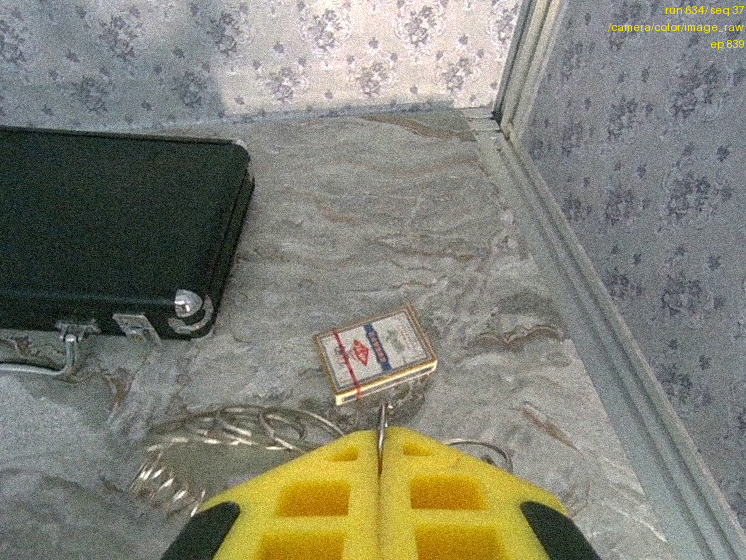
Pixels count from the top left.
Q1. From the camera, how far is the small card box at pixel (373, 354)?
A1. 37.3cm

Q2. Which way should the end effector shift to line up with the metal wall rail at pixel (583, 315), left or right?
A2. right

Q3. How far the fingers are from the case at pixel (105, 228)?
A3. 37.6cm

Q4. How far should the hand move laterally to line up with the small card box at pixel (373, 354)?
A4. left 0.1cm

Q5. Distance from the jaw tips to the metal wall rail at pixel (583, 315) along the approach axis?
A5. 31.3cm

